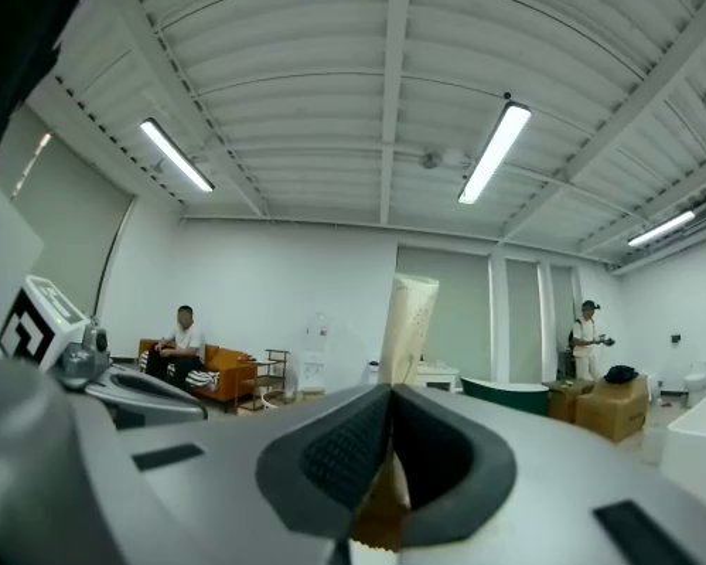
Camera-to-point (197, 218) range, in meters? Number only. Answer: 3.74
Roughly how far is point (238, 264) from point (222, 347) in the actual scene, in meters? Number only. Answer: 1.32
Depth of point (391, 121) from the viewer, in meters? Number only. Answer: 1.46
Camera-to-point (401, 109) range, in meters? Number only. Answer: 1.50
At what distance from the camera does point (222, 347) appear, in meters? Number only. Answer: 3.06
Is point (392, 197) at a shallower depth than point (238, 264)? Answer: Yes
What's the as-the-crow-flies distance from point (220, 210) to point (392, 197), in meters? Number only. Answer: 3.04
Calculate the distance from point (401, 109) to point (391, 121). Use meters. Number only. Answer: 0.21
